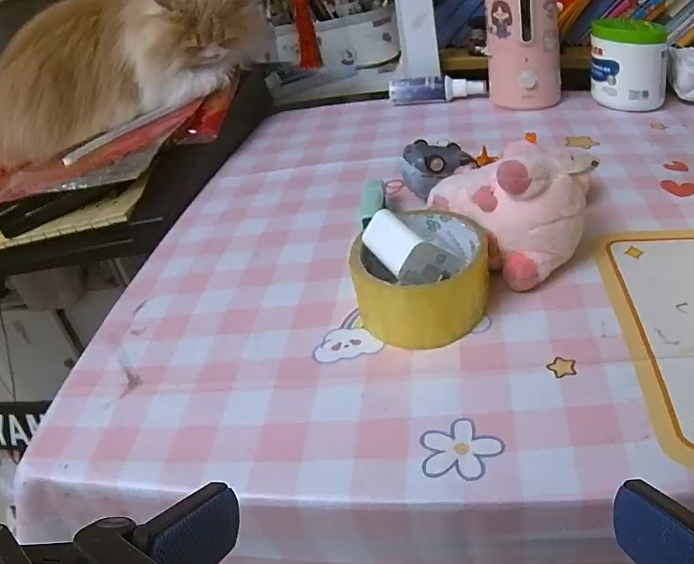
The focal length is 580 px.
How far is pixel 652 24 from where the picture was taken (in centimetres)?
57.8

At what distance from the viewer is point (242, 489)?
272 millimetres

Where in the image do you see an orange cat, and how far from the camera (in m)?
(114, 59), 0.636 m

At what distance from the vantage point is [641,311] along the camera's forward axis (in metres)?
0.32

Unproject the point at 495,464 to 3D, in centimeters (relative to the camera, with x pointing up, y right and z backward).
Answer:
(-8.5, 6.8, -25.5)

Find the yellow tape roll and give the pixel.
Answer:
[417, 299]

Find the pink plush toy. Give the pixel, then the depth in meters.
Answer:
[522, 215], 0.340 meters

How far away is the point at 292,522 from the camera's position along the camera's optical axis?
0.27m

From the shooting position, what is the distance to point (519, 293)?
0.36 metres

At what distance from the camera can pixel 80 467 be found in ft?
1.00

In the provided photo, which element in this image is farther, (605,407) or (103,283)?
(103,283)

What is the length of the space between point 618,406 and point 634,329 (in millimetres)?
64

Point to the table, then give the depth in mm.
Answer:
(287, 417), 308 mm

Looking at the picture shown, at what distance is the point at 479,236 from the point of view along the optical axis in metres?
0.34

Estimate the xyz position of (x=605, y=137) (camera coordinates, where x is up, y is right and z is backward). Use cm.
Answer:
(15.5, 26.0, -54.4)

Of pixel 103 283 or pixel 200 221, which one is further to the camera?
pixel 103 283

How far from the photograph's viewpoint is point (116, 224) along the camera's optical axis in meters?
0.56

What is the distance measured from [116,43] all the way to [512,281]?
0.56m

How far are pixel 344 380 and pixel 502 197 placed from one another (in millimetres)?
146

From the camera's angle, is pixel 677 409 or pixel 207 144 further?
pixel 207 144

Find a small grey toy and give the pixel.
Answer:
(434,165)

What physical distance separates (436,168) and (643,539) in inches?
14.20
